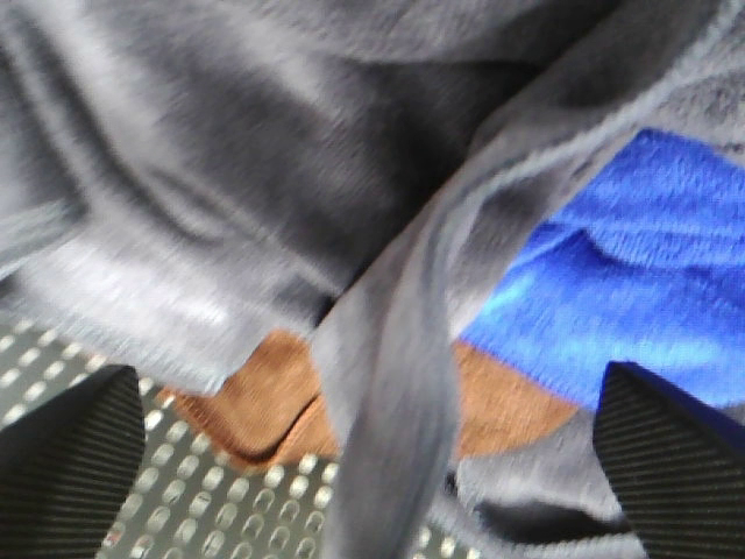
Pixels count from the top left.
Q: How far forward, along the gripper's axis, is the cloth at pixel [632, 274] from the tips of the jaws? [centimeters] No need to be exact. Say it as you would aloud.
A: four centimetres
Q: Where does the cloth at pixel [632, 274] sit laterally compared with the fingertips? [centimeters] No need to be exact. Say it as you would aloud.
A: seven centimetres right
